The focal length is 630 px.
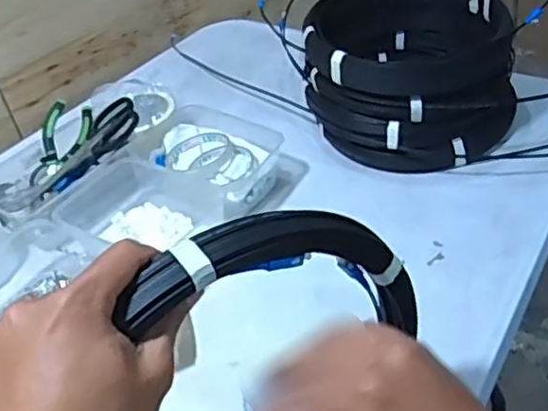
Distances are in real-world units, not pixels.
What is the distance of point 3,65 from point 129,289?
85.4 centimetres

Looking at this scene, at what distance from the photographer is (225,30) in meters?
1.19

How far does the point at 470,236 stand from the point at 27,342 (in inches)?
19.84

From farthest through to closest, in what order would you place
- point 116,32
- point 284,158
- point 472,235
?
point 116,32 > point 284,158 > point 472,235

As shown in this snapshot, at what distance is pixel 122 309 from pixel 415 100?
482 mm

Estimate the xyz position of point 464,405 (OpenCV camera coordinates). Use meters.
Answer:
(0.105, 0.108, 0.349)

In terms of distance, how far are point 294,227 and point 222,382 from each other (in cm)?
28.7

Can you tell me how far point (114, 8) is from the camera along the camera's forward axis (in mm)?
1198

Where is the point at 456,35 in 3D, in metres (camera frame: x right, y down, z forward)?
(0.275, -0.255, 0.896)

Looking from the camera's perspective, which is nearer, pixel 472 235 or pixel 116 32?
pixel 472 235

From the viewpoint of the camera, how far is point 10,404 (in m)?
0.31

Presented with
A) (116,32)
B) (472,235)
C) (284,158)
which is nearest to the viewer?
(472,235)

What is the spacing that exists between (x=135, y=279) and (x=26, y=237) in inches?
20.65

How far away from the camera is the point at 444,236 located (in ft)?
2.32

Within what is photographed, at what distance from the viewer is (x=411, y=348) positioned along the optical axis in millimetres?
357

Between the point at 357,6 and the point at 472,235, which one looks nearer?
the point at 472,235

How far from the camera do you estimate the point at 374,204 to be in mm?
768

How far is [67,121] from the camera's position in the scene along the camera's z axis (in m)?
0.86

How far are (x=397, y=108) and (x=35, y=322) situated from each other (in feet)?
1.69

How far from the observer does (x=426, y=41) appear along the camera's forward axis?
3.068 ft

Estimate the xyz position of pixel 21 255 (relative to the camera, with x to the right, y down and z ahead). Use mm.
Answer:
(-290, 53, 818)

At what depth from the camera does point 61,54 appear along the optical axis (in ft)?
3.79
